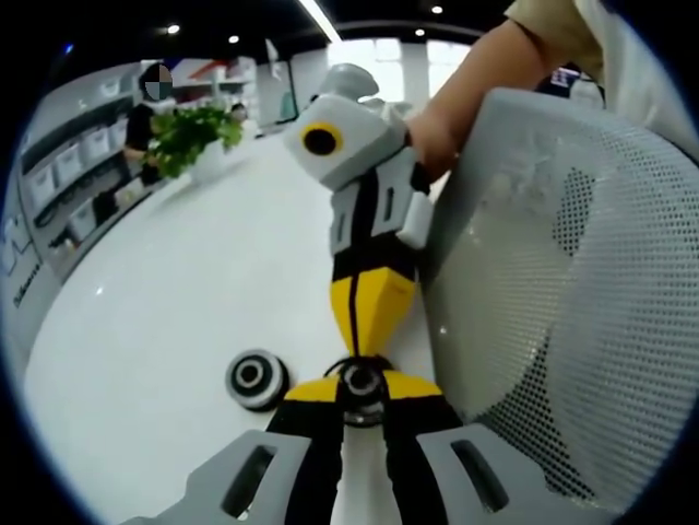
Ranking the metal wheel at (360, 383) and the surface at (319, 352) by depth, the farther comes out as the surface at (319, 352).
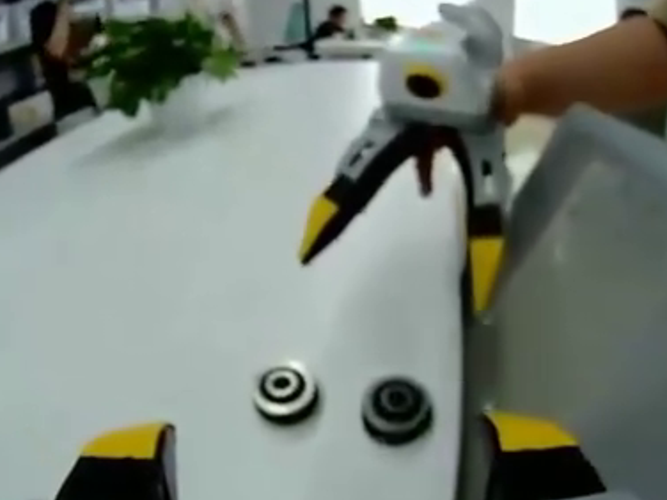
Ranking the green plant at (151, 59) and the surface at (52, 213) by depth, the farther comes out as the green plant at (151, 59).
